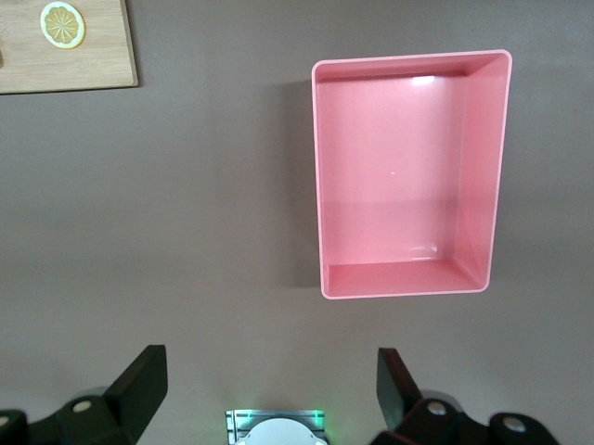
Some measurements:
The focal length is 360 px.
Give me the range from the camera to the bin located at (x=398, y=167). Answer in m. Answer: Its depth is about 0.562 meters.
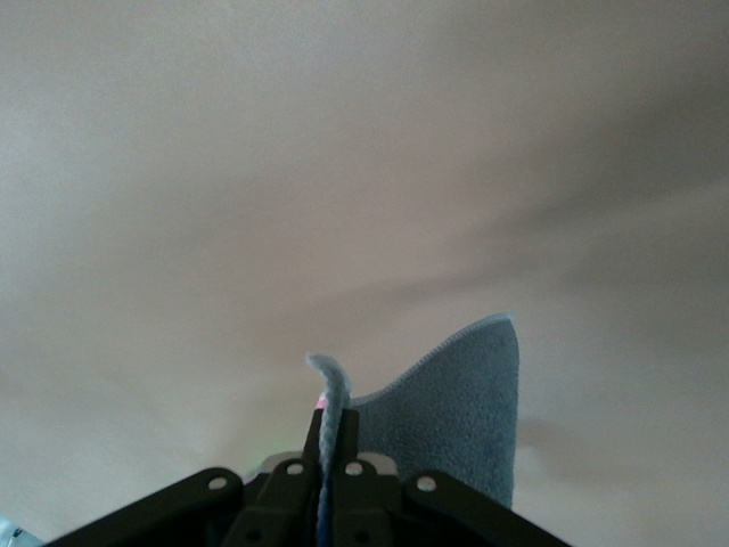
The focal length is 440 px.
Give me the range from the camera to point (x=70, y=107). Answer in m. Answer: Its depth is about 0.354 meters.
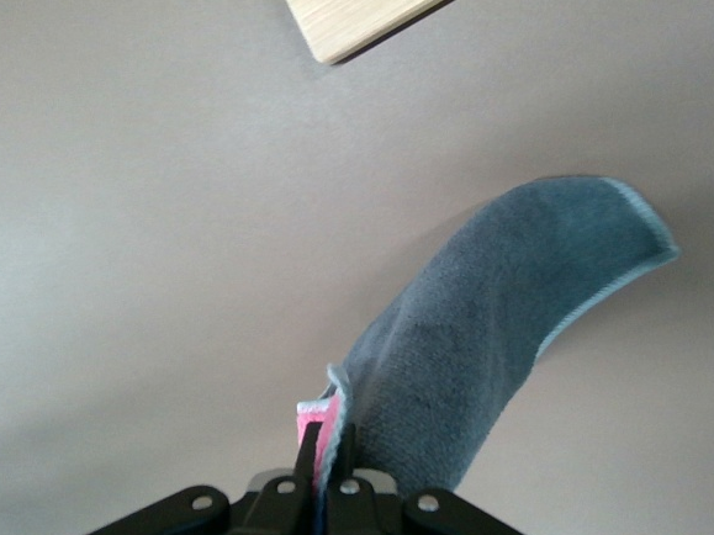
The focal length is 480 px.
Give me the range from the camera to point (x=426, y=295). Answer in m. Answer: Its depth is about 0.195 meters.
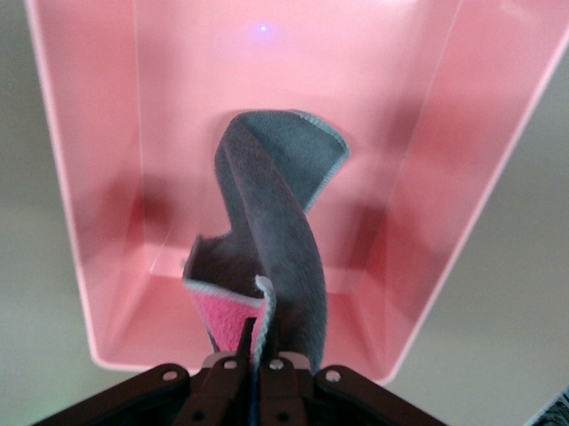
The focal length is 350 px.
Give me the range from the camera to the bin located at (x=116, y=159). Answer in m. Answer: Its depth is about 0.242 meters.
